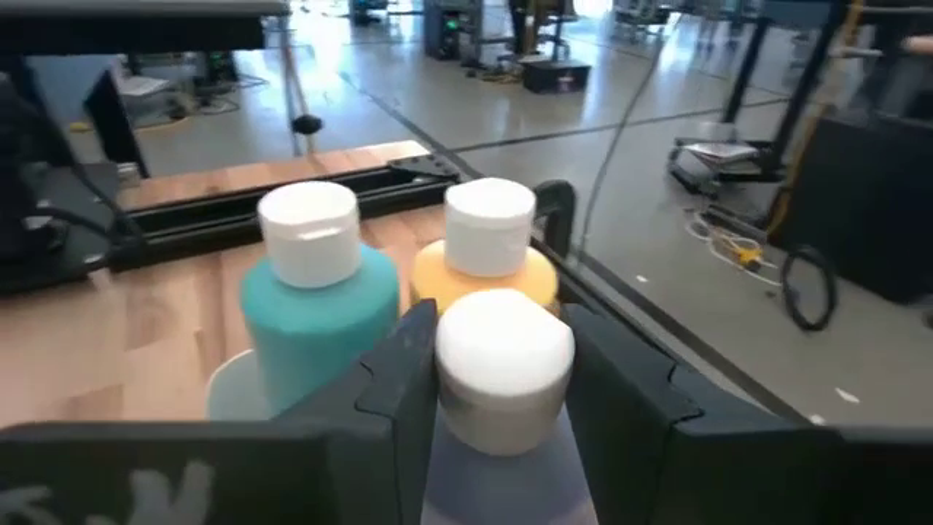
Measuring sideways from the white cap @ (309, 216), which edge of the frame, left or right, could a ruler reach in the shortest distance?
Left
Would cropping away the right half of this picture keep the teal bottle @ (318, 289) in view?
Yes
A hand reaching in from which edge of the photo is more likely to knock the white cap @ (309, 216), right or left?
Left
